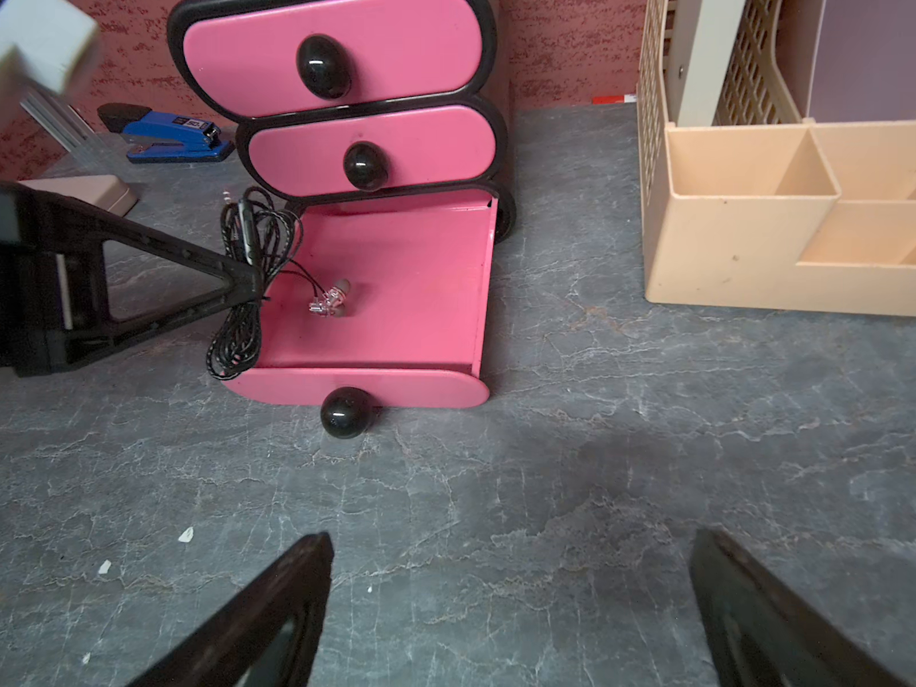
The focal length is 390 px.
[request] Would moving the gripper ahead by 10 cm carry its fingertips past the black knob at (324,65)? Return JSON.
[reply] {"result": false}
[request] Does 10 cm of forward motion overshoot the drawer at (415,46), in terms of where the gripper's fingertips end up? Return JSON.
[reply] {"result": false}
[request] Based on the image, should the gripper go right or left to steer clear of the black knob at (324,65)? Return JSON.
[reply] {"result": "right"}
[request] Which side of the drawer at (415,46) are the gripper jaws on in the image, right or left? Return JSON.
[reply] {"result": "right"}
